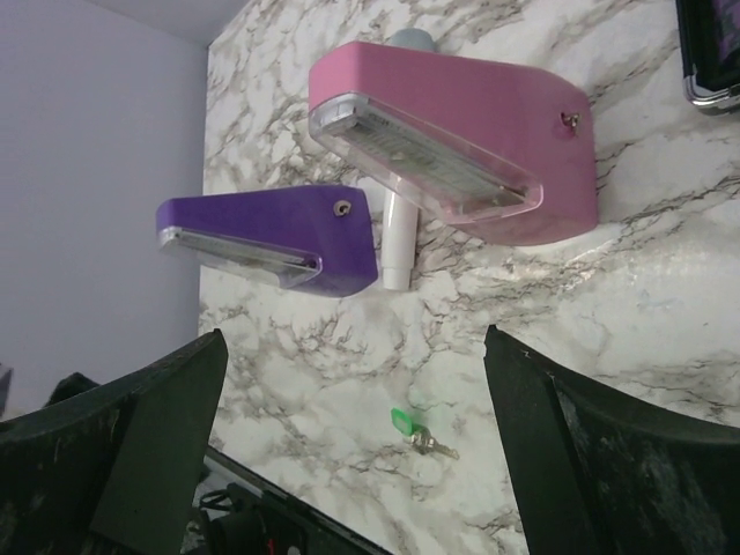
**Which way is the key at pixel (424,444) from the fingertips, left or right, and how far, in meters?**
right: 0.054 meters

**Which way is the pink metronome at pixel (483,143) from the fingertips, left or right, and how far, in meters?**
right: 0.067 meters

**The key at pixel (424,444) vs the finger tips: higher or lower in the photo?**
lower

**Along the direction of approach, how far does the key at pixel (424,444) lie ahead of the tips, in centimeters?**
around 7.1 centimeters

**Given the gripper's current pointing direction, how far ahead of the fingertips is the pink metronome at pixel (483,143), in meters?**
around 0.133 meters

